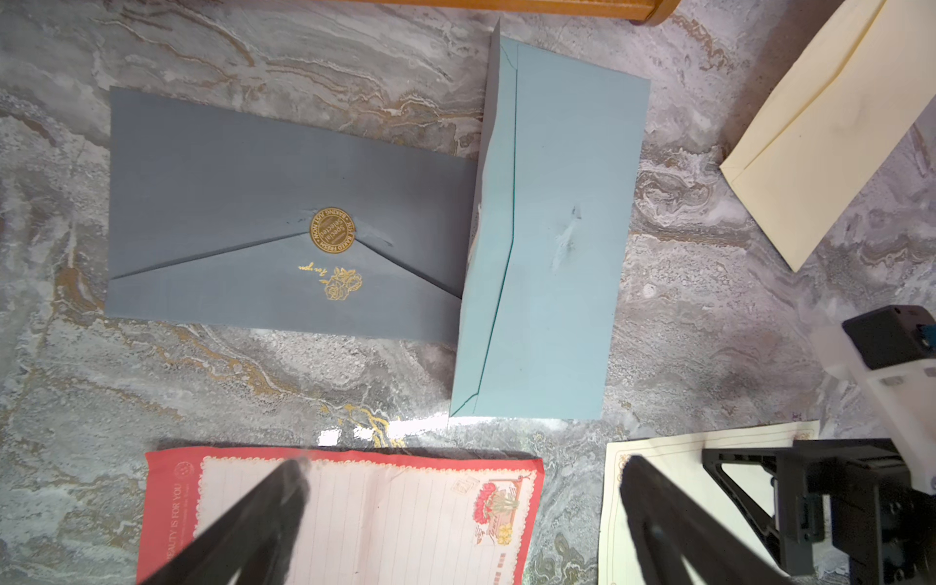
Estimate the straight-line distance from the gripper tips to the dark grey envelope @ (284, 211). Give it in millimeters. No need to be exact. Use a full sentence.
Answer:
The dark grey envelope @ (284, 211) lies roughly 165 millimeters from the fingertips.
